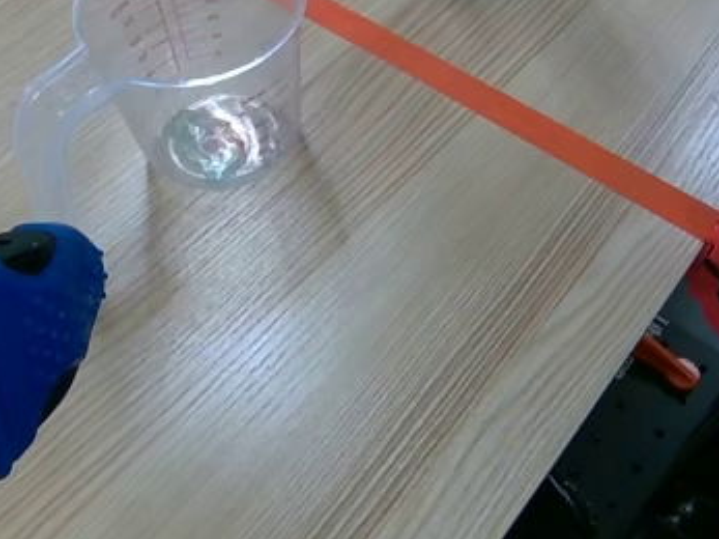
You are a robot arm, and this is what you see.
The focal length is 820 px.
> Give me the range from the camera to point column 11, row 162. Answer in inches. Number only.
15.2
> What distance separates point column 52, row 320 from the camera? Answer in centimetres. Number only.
10.4
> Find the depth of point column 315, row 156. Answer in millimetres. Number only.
385
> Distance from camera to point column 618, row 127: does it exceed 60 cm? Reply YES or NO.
NO
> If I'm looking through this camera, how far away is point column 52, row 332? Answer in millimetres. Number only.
104
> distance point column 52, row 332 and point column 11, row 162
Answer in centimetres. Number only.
31.4
